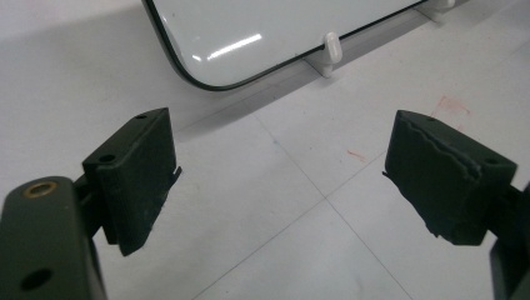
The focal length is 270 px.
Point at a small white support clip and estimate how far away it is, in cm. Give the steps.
Pixel: (326, 58)
Opposite edges: (315, 69), (339, 42)
Apparent span = √((339 − 315)² + (69 − 42)²) = 36 px
Physical span ≈ 2.9 cm
Depth = focal length × physical span / apparent span = 270 × 2.9 / 36 = 21.8 cm
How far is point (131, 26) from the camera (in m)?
0.228
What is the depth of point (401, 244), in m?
0.161
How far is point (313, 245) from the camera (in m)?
0.154
